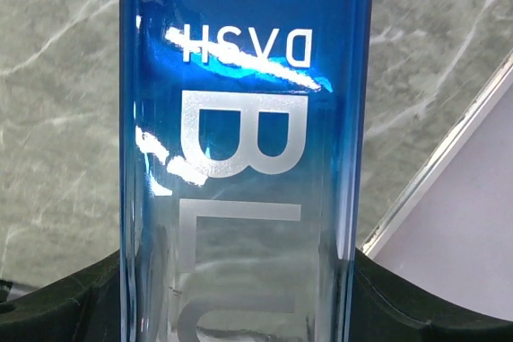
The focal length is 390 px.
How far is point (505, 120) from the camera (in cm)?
27.8
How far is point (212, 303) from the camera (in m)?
0.097
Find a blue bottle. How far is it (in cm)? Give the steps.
Position in the image: (245, 47)
Edges: (122, 191), (356, 191)
Size in pixels = 356 - 122 = 234 px
True size ≈ 5.7 cm
Distance = focal length * true size / size in pixels = 390 * 5.7 / 234 = 9.5 cm
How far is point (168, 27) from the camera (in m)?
0.087
